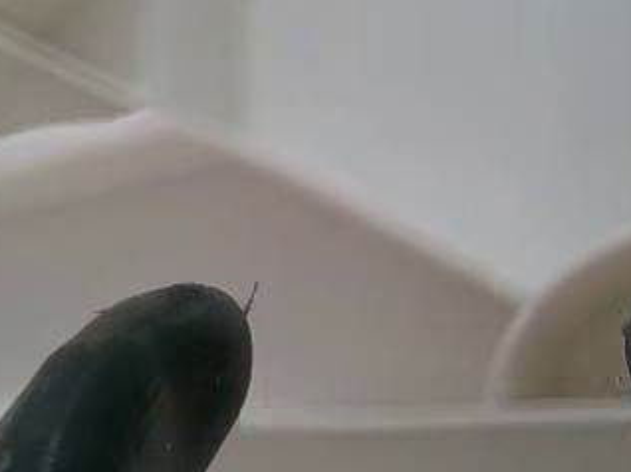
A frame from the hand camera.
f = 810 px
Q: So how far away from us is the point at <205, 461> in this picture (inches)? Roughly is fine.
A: Looks like 4 inches.
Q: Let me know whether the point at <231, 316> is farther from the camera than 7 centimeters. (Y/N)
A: Y
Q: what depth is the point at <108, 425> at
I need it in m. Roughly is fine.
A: 0.07 meters from the camera.
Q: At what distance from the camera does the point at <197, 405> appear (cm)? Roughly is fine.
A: It's about 9 centimeters away.
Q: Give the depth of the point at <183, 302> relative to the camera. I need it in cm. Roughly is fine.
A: I'd estimate 9 centimeters.
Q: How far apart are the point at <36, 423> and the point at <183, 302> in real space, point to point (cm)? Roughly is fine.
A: Roughly 3 centimeters.
